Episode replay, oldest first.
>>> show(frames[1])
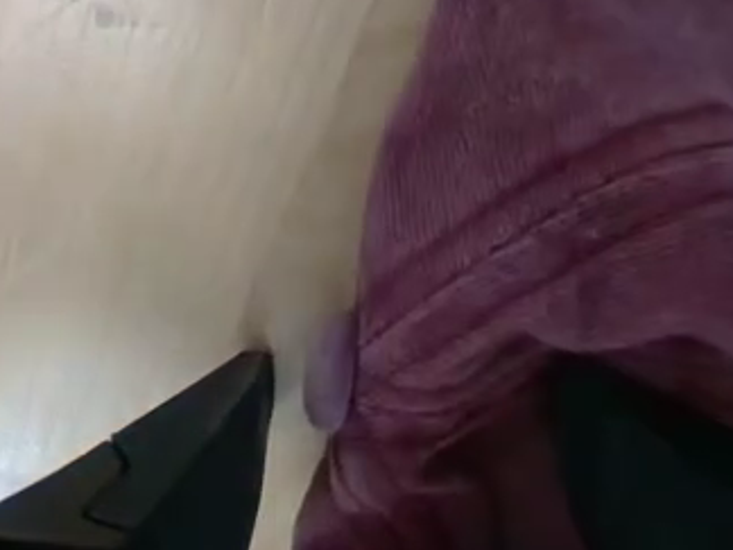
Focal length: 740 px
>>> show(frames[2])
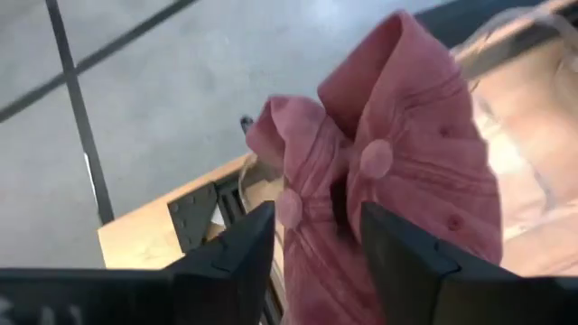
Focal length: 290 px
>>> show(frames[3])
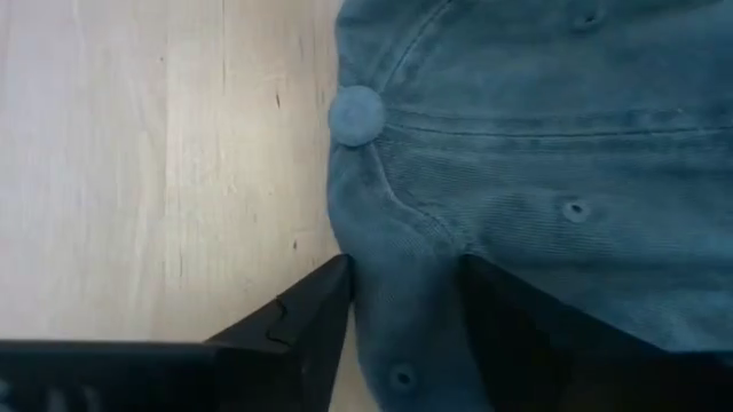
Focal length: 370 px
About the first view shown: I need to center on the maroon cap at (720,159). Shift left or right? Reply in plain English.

With respect to the fingers, the maroon cap at (720,159) is located on the right.

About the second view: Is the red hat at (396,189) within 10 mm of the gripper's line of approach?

no

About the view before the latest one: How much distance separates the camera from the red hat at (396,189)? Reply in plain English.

Seen from the camera, the red hat at (396,189) lies at a depth of 118 mm.

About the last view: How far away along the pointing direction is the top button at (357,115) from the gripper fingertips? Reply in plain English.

The forward offset of the top button at (357,115) from the gripper's fingertips along the approach axis is 15 mm.

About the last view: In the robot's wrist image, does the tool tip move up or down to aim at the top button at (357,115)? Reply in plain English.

In the wrist camera frame, the gripper points at the top button at (357,115) by going up.

